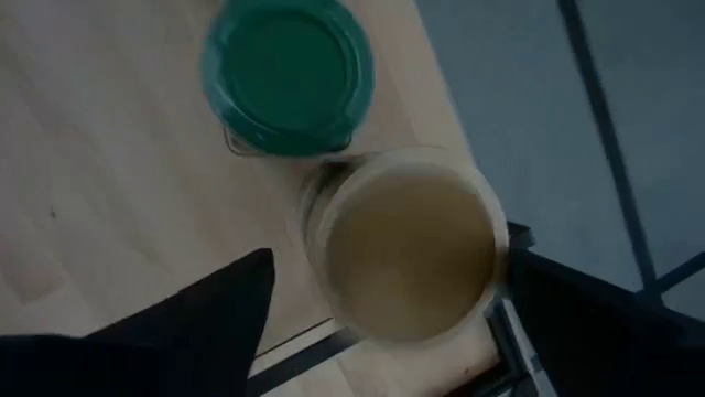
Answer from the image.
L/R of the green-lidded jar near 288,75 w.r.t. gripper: left
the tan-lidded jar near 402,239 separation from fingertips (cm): 1.1
